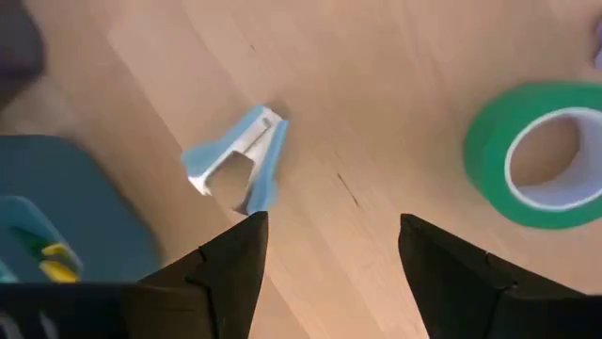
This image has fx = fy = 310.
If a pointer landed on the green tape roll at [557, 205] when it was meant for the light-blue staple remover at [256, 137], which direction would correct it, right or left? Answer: Left.
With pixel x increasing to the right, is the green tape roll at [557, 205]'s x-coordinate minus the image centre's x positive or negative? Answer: Positive.
